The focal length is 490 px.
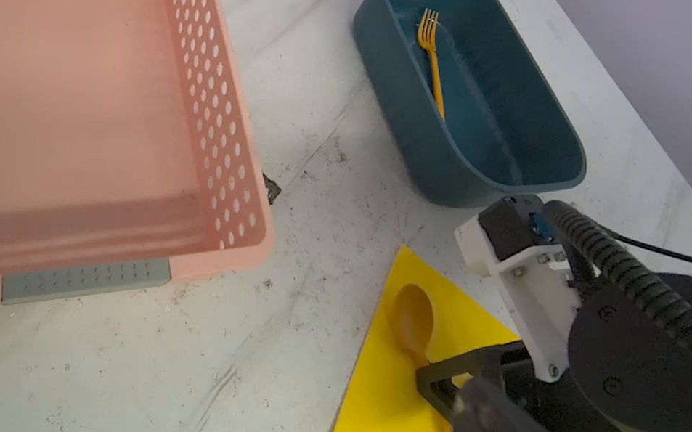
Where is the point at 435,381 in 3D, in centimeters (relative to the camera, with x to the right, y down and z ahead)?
(5.3, 10.1, 38.2)

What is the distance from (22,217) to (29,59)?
12.0 centimetres

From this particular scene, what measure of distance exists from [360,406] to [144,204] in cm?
19.6

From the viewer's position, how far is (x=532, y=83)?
0.54 m

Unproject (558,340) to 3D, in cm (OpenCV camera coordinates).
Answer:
(10.6, 5.8, 31.6)

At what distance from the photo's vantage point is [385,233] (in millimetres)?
442

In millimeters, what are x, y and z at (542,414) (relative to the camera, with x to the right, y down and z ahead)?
(94, 92, 309)

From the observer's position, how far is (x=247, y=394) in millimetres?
329

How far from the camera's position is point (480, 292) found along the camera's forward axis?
0.47m

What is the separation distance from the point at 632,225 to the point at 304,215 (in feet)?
1.31

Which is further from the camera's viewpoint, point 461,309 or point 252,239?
point 461,309

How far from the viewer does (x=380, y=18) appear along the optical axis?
46.8cm

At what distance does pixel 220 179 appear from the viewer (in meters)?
0.33

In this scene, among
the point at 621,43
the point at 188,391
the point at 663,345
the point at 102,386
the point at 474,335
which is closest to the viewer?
the point at 663,345

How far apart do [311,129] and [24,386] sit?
11.31 inches

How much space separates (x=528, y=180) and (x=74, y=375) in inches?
17.51

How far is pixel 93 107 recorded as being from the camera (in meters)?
0.33

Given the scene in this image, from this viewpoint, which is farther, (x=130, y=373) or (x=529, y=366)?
(x=529, y=366)

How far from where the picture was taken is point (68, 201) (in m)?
0.30

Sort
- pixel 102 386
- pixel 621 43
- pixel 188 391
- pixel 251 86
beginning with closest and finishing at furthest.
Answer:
pixel 102 386, pixel 188 391, pixel 251 86, pixel 621 43

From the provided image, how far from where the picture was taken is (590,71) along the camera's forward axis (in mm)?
743

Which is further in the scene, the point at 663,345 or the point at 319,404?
the point at 319,404

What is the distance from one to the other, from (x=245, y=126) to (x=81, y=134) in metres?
0.13
